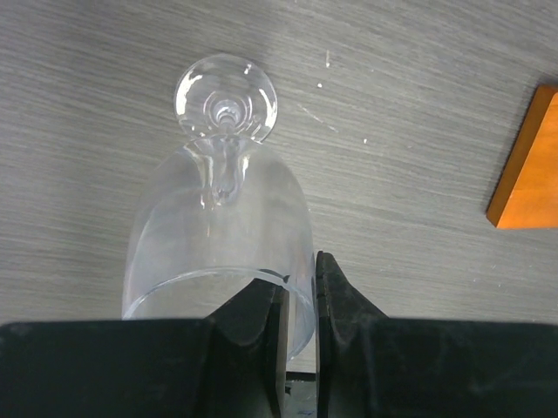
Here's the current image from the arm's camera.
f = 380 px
[INFO] distance from camera to the spot at (374, 263): 34.9 cm
[INFO] depth to the spot at (129, 30): 22.8 cm
[INFO] measured depth of the spot at (249, 315): 8.3 cm
[INFO] farther one between the spot at (308, 159) and the spot at (116, 83): The spot at (308, 159)
[INFO] straight-line distance the spot at (308, 159) to the spot at (374, 263): 12.9 cm
